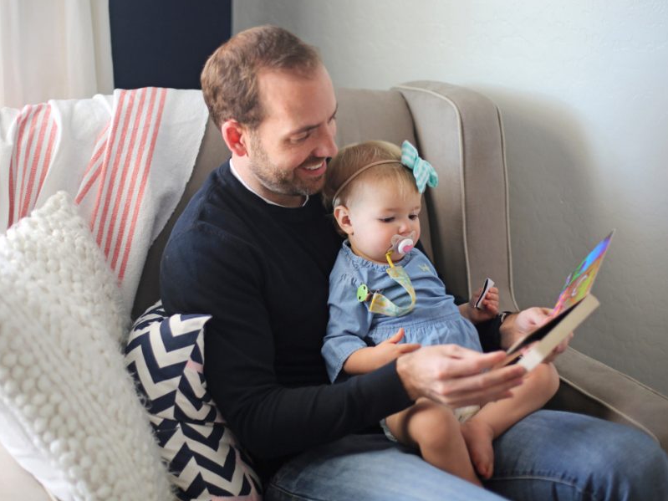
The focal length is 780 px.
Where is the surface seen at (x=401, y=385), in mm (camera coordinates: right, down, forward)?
(100, 199, 1155)

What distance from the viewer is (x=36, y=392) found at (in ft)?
3.21

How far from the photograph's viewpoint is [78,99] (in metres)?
1.62

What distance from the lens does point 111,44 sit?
2.02 meters

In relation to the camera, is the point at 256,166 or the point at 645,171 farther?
the point at 645,171

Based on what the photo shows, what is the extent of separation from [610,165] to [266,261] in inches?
33.9

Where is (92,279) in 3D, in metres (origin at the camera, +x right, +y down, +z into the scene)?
(-0.40, 0.05, 1.28)

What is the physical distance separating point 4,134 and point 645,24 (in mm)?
1276

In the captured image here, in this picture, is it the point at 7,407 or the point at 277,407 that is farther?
the point at 277,407

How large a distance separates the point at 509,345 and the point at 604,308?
0.46 m

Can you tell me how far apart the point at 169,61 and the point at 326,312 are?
3.72ft

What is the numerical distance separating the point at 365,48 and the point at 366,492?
1350mm

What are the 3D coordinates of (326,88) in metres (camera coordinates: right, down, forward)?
(-0.01, -0.27, 1.31)

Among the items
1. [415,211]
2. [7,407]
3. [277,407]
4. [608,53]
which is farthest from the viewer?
[608,53]

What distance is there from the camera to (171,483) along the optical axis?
1.20 metres

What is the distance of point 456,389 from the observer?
1091 mm

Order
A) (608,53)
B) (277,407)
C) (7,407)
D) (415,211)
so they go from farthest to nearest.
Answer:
(608,53) → (415,211) → (277,407) → (7,407)

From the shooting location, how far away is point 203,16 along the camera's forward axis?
2.25 metres

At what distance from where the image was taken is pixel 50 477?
1012 mm

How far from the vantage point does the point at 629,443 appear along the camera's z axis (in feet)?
3.98

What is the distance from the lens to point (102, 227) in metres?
1.44

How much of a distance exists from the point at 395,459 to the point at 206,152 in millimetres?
711

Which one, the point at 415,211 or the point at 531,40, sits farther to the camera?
the point at 531,40
